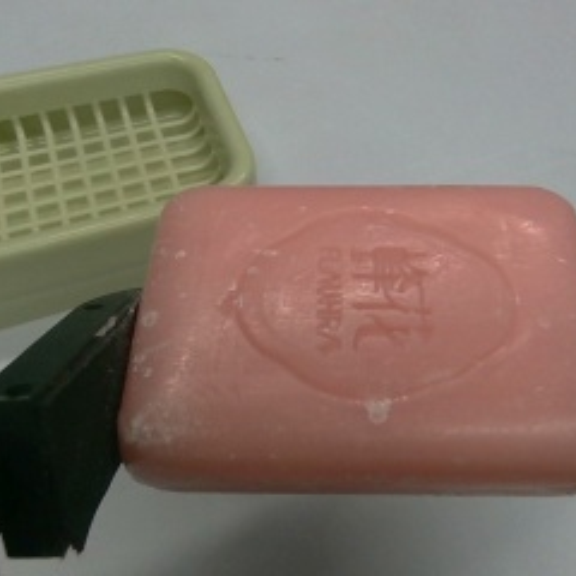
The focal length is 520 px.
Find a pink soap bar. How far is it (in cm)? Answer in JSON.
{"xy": [375, 351], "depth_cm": 7.4}
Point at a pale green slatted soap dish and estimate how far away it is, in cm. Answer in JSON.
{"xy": [20, 171], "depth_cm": 18.6}
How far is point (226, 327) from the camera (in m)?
0.077
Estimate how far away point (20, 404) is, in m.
0.061
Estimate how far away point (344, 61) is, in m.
0.261
